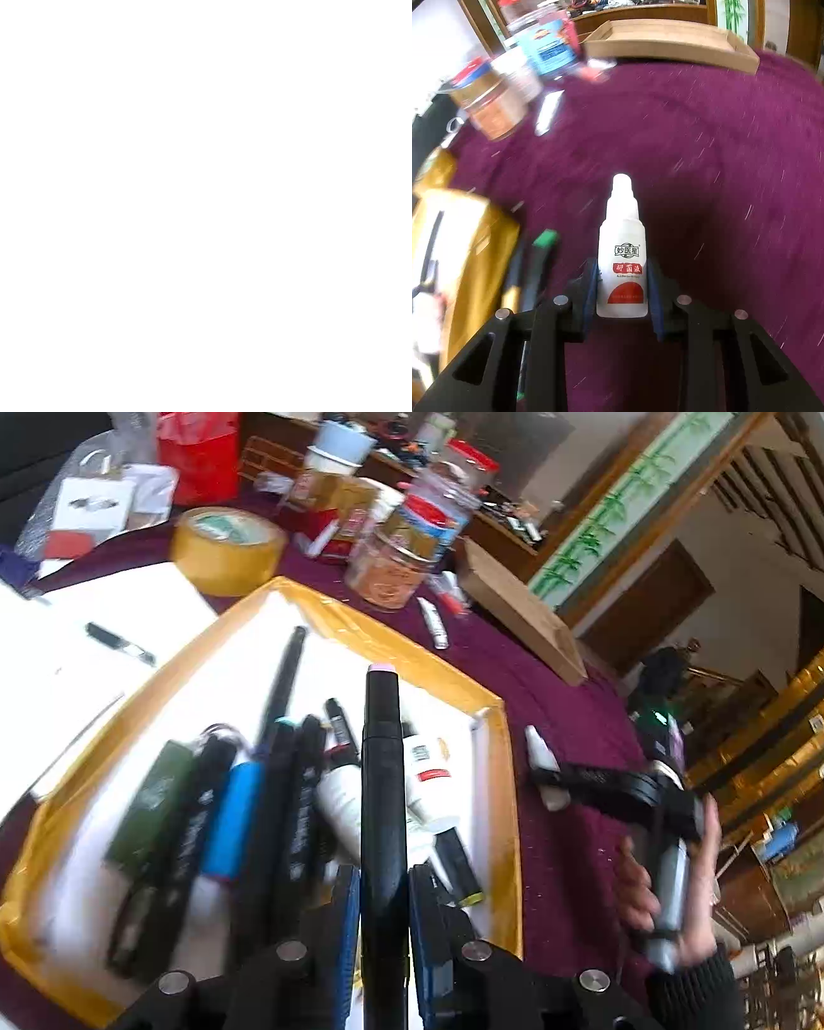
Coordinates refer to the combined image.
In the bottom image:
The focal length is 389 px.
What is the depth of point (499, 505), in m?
1.095
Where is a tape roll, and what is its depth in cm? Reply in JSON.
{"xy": [229, 542], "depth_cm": 26.6}
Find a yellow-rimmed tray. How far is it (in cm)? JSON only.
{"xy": [506, 816], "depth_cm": 25.4}
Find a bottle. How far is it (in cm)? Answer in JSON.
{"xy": [541, 750], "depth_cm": 39.6}
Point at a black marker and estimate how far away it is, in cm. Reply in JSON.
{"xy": [382, 772], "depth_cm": 13.3}
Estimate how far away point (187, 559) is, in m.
0.268
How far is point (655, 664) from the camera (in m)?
2.682
